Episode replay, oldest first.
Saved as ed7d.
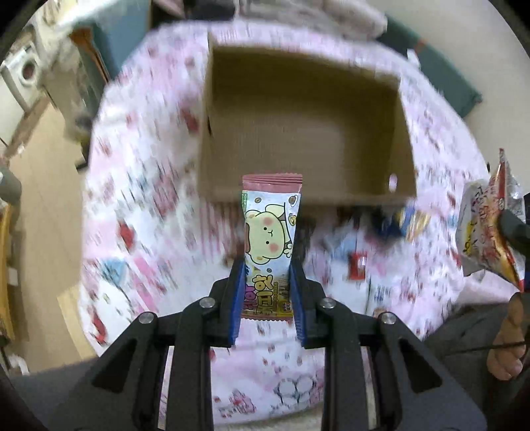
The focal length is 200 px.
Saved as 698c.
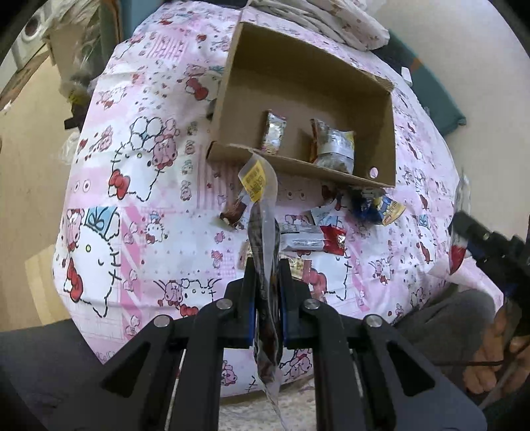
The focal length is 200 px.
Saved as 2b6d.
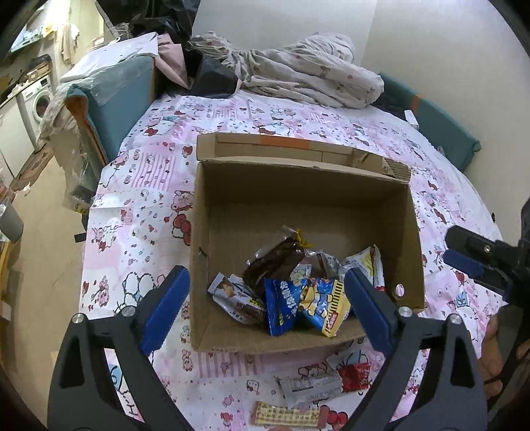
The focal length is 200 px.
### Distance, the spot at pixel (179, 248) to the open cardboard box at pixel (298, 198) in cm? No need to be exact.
19 centimetres

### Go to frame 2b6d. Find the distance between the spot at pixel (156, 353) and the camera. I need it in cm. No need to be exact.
19 centimetres

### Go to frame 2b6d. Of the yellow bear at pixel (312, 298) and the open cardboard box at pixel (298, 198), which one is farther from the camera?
The open cardboard box

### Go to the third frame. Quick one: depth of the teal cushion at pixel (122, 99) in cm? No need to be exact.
36 centimetres

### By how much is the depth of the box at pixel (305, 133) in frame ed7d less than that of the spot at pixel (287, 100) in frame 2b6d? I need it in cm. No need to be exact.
48 centimetres

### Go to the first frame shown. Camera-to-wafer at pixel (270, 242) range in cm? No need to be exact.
12 centimetres

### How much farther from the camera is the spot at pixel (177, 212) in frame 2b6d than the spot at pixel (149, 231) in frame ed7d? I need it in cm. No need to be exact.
9 centimetres

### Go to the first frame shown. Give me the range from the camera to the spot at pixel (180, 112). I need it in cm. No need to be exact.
32 centimetres

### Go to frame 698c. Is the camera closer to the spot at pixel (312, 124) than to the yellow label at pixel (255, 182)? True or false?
False

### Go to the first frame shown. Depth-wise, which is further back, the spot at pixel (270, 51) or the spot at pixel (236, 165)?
The spot at pixel (236, 165)

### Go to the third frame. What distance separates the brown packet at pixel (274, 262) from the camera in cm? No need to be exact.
26 centimetres

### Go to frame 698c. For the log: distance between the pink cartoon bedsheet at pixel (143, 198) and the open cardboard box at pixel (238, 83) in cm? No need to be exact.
23 centimetres

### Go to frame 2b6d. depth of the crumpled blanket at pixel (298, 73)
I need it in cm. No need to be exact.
78 centimetres

